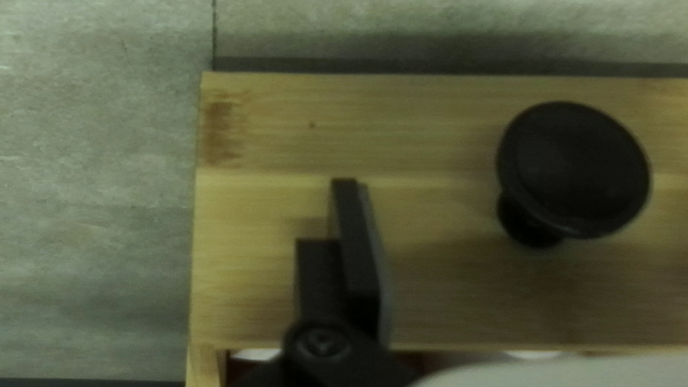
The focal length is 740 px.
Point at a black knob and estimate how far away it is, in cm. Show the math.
Location: (571, 163)
Edge pixels: (498, 184), (645, 156)
Size in the image = sqrt((645 - 498)**2 + (184 - 156)**2) = 150 px
Physical size ~ 3.4 cm
Depth = focal length * physical size / size in the image = 740 * 3.4 / 150 = 16.8 cm
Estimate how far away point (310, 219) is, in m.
0.17
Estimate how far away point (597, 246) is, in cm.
17.4
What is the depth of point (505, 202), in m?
0.17
